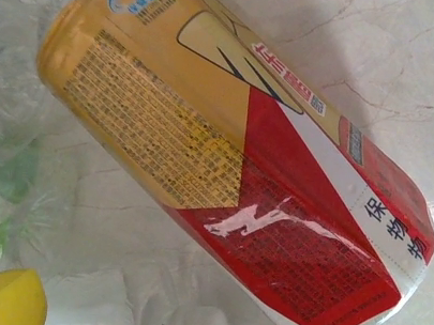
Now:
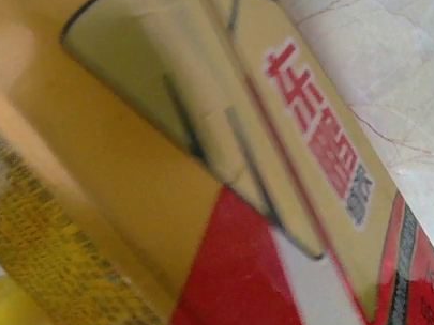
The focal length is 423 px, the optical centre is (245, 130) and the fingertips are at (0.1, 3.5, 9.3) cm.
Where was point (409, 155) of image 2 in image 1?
[386, 115]
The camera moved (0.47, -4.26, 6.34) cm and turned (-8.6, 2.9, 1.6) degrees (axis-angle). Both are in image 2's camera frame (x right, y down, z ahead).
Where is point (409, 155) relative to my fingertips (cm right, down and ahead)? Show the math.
In image 1: (386, 115)
Lens distortion: small
With the camera's turn undone = (386, 115) rotated by (8.6, -2.9, -1.6) degrees = (363, 48)
Shift in y = 48 - 155 = -107 px
Pixels from centre = 48 - 130 = -82 px
Depth = (focal length × move down - pixels from centre × move ahead) / shift = (423 × (-4.26) - (-82) × 6.34) / (-107) = (-1801.98 - (-519.88)) / (-107) = -1282.1 / (-107) = 12.0 cm
Right of the camera = (x - centre x) × depth / focal length = (409 - 245) × 12.0 / 423 = 4.7 cm
Down from the camera = (y - centre y) × depth / focal length = (155 - 130) × 12.0 / 423 = 0.7 cm
Offset = (right, down, depth) - fingertips = (4.7, 0.7, 12.0) - (0.1, 3.5, 9.3) = (4.6, -2.8, 2.7) cm
Would the fingertips close on that exact spot? no
